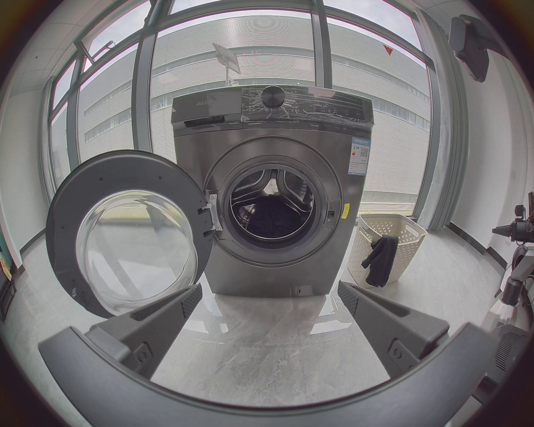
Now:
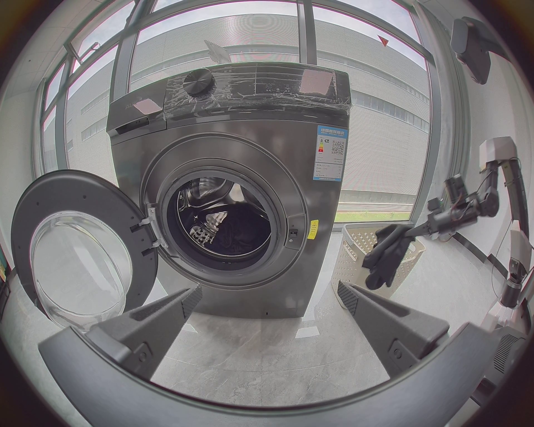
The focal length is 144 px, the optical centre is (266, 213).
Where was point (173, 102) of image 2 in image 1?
[251, 109]
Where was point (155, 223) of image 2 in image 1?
[215, 208]
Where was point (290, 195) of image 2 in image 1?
[331, 184]
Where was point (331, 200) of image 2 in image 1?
[358, 189]
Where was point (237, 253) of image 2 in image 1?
[278, 236]
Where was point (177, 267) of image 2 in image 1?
[225, 249]
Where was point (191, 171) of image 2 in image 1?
[259, 164]
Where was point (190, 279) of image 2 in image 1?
[237, 260]
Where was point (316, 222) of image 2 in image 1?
[348, 205]
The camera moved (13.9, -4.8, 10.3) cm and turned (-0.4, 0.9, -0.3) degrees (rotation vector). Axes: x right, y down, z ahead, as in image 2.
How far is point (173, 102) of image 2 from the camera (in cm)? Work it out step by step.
Match in image 1: (251, 109)
Lens distortion: too large to triangulate
Depth ≈ 21.1 cm
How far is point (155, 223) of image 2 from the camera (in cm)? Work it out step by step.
Match in image 1: (215, 208)
Lens distortion: too large to triangulate
Depth ≈ 34.7 cm
